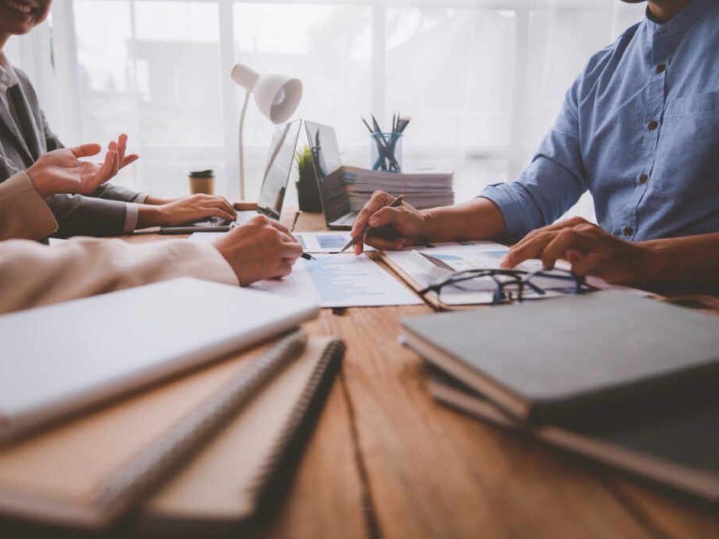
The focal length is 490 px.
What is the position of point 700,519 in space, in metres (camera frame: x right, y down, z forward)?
(0.19, 0.14, 0.27)

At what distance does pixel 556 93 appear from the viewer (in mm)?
2858

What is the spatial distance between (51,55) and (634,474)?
3079 millimetres

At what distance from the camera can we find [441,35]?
275cm

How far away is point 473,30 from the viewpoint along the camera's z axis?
8.98ft

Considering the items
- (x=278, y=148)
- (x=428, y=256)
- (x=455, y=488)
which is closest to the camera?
(x=455, y=488)

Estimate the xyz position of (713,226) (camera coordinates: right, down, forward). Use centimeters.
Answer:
(80, -10, 112)

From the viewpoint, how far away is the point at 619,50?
4.38ft

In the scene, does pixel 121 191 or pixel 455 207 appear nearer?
pixel 455 207

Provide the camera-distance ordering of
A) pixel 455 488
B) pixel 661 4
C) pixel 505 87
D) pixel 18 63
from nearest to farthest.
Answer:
pixel 455 488 < pixel 661 4 < pixel 18 63 < pixel 505 87

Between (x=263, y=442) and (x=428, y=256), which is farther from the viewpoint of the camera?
(x=428, y=256)

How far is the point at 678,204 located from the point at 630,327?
90 centimetres

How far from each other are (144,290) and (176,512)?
1.02ft

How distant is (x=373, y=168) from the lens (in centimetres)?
187

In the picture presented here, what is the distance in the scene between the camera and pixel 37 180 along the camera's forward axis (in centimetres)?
111

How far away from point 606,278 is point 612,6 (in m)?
2.77

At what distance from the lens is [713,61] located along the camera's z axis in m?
1.13

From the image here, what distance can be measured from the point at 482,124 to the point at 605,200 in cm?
167

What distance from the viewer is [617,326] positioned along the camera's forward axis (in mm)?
432

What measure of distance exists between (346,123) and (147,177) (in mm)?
1139

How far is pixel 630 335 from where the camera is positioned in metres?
0.41

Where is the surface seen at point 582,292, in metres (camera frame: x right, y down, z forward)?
(0.31, 0.03, 0.69)

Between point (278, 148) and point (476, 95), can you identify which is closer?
point (278, 148)
